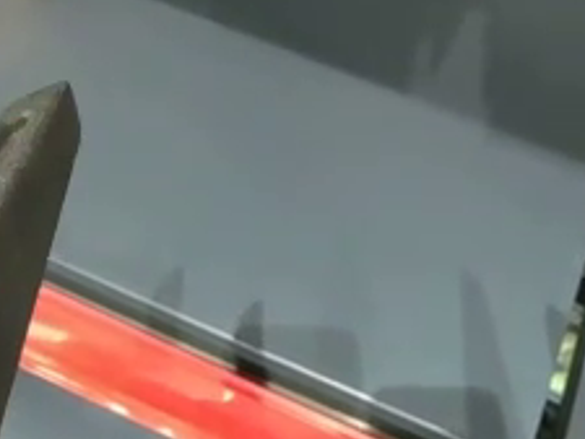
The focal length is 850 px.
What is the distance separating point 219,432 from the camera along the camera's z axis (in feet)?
0.980

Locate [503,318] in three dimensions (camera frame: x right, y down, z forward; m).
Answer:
(0.076, 0.035, 0.307)

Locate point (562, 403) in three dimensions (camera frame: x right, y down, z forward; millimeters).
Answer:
(93, 63, 292)

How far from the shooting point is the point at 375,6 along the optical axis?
386mm

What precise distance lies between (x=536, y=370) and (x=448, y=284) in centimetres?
4.3

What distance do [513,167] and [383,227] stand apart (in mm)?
61

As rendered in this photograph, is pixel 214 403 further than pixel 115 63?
No

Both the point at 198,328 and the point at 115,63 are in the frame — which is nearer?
the point at 198,328

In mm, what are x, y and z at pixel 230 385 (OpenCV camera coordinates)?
(-20, 56, 297)

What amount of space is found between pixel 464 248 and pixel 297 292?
0.214 ft

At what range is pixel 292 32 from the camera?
1.238 feet

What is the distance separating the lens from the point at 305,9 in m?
0.384

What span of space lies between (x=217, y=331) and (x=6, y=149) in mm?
202

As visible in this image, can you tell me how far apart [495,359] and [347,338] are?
52mm

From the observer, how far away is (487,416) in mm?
289

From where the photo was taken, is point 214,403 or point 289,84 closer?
point 214,403

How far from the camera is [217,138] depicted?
1.136ft

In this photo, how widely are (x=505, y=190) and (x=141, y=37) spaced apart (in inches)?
6.69

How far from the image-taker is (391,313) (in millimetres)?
309

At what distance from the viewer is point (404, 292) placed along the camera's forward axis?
312 mm

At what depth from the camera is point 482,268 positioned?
0.317m
